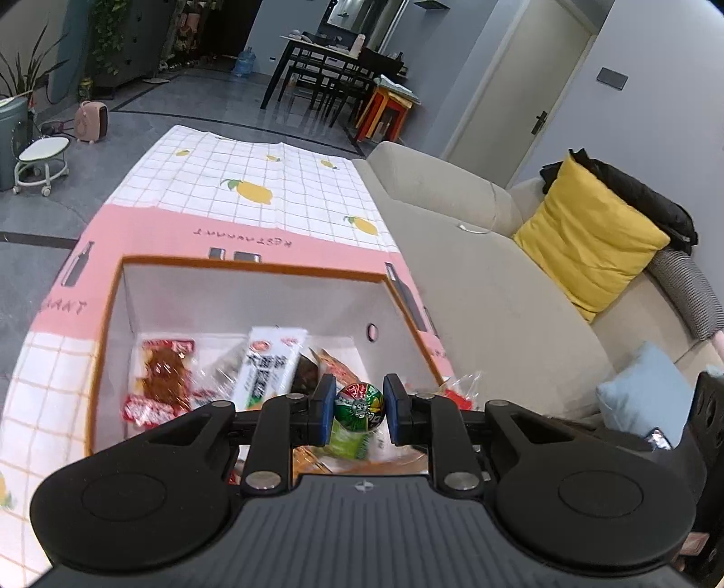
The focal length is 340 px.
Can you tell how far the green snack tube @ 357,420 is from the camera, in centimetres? Looks like 12.7 cm.
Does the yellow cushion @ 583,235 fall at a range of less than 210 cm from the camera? Yep.
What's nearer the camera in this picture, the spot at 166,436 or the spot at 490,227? The spot at 166,436 is nearer.
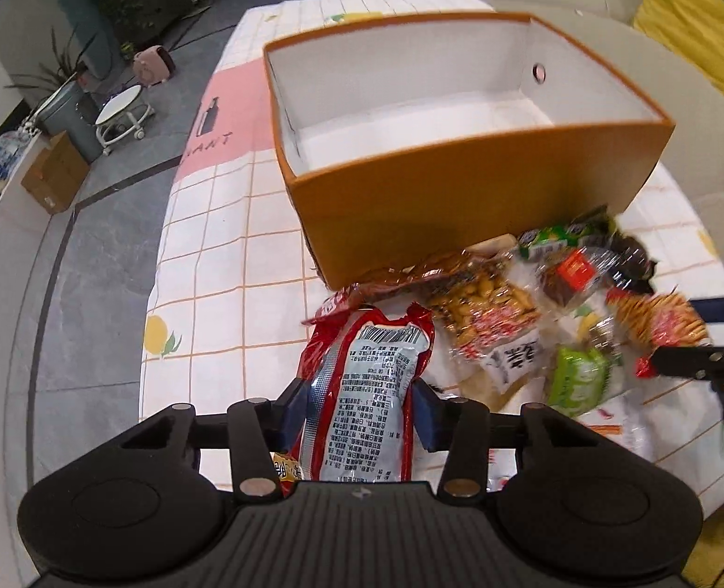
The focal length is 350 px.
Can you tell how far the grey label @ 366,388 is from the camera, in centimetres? Looks like 13.8 cm.
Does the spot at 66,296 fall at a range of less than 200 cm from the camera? Yep.
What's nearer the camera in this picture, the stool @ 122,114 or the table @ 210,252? The table is nearer.
